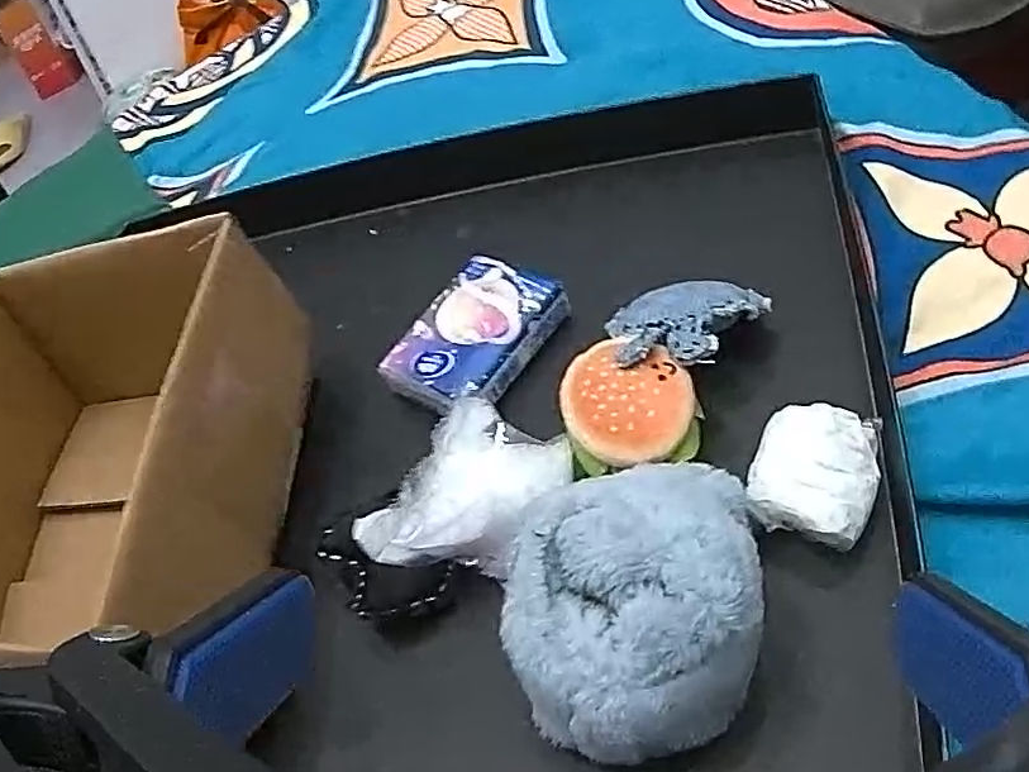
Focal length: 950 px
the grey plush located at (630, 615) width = 76 mm
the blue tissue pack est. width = 73 mm
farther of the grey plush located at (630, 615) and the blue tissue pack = The blue tissue pack
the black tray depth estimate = 302 mm
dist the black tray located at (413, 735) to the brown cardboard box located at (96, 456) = 227 mm
